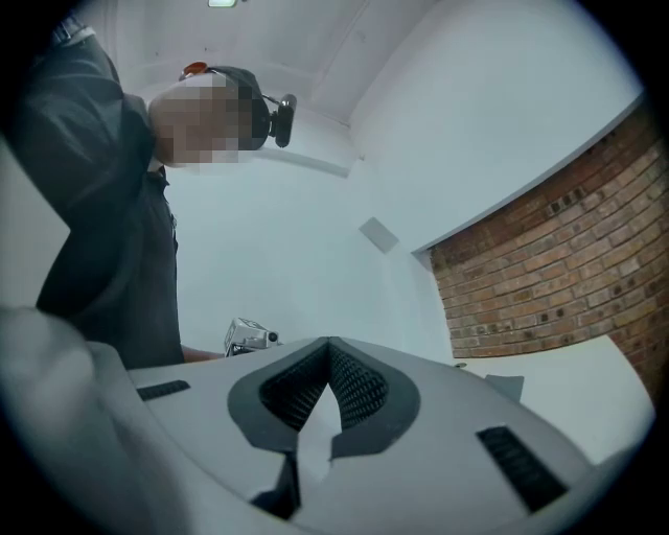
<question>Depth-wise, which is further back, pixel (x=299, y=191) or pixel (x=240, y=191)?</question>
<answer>pixel (x=299, y=191)</answer>
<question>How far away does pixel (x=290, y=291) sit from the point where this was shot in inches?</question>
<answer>26.1</answer>
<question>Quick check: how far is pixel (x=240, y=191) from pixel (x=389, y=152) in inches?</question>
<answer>42.6</answer>
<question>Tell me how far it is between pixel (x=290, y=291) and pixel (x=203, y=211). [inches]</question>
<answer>21.7</answer>
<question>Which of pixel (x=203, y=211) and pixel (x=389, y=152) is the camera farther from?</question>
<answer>pixel (x=389, y=152)</answer>
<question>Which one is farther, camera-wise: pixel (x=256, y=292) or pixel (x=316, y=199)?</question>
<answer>pixel (x=316, y=199)</answer>
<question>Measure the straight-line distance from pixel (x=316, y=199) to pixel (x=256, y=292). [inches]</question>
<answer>26.1</answer>
